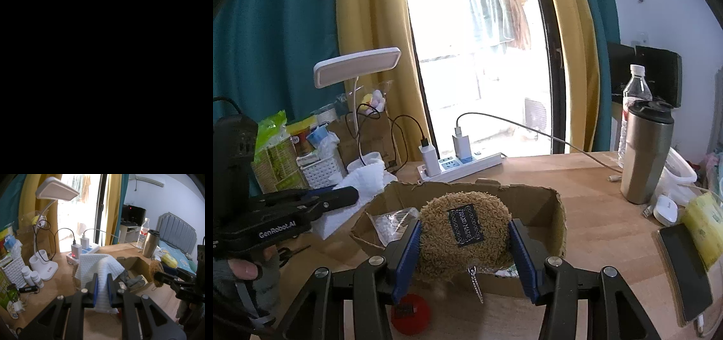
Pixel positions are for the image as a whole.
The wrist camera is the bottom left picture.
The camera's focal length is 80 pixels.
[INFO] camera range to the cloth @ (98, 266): 0.13 m
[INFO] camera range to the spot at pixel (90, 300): 0.07 m
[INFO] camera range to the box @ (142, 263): 0.29 m
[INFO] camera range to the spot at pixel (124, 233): 1.27 m
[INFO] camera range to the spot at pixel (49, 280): 0.24 m
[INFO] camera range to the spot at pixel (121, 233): 1.28 m
